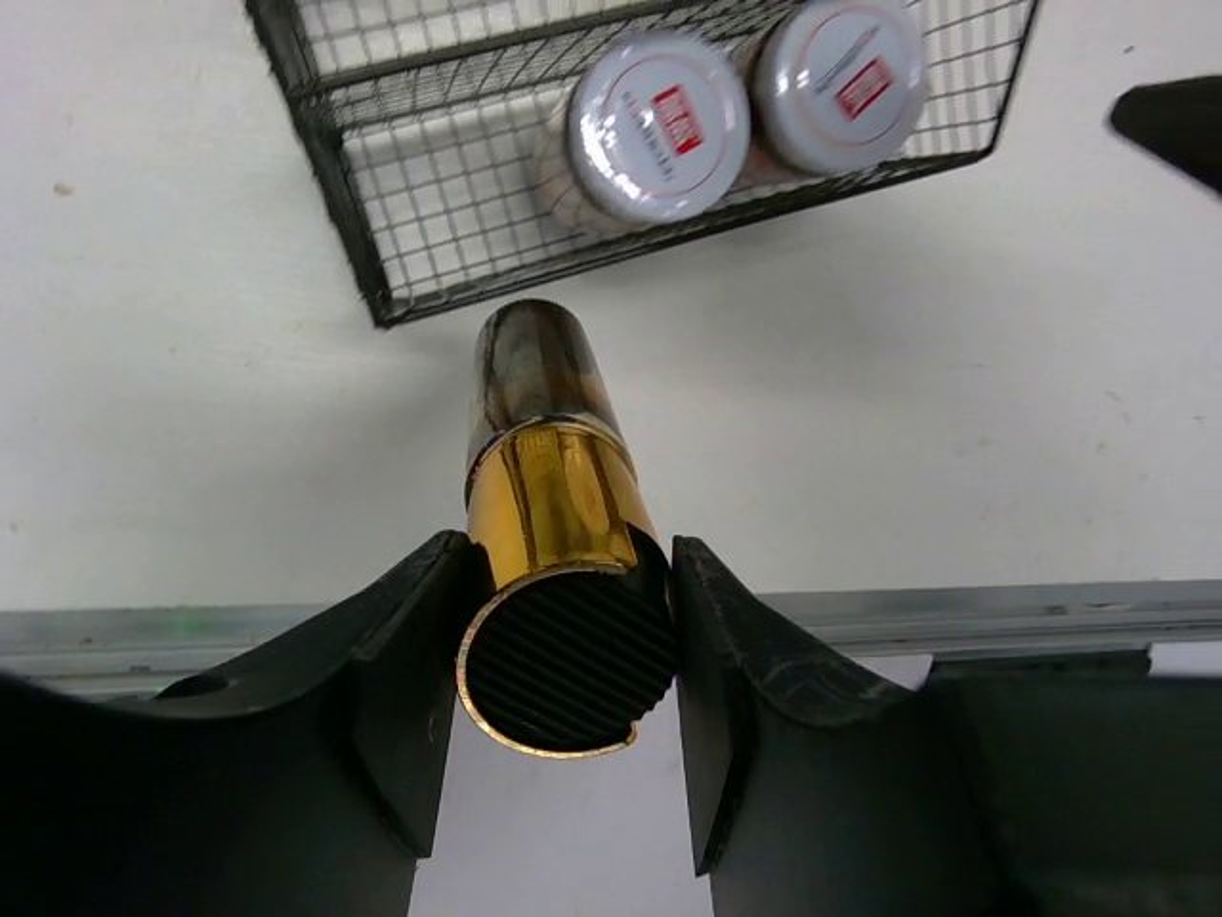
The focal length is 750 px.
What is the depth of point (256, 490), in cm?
38.8
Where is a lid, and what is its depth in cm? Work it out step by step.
Position in the image: (659, 115)
Edge pixels: (569, 127), (747, 127)
Size in the image = 747 - 569 = 178 px
Physical size: about 6.2 cm
Distance from the camera = focal length * physical size / size in the image = 750 * 6.2 / 178 = 26.1 cm
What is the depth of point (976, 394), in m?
0.48
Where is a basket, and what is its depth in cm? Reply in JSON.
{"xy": [405, 128], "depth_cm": 35.0}
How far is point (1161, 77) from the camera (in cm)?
43.9
